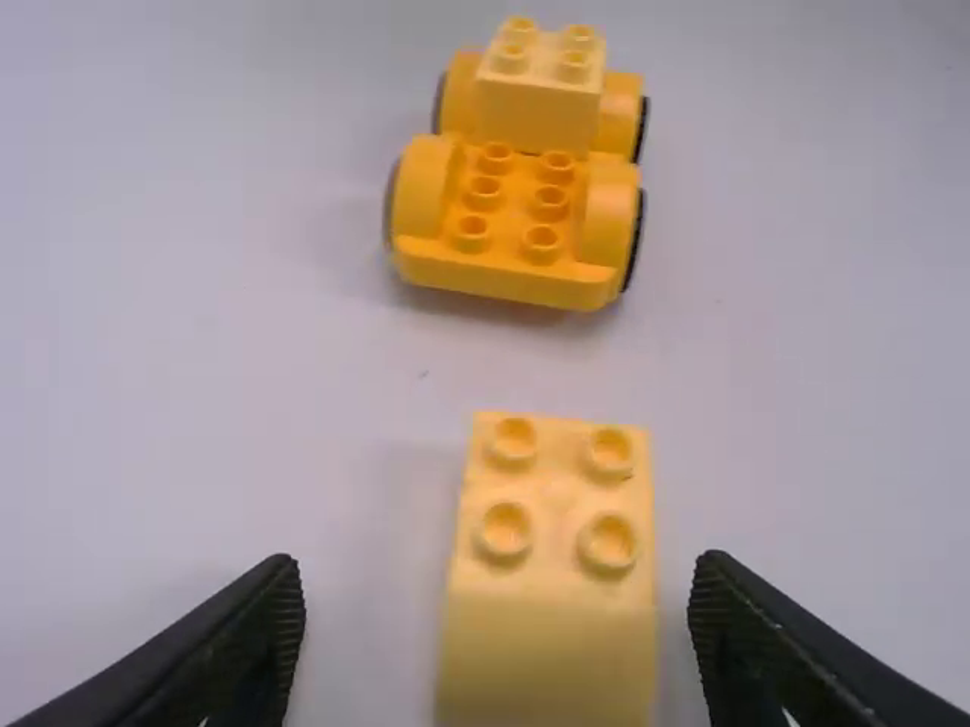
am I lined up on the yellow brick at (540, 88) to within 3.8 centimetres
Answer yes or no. No
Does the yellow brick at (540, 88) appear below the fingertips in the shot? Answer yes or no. No
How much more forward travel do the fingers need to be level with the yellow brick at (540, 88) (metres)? 0.096
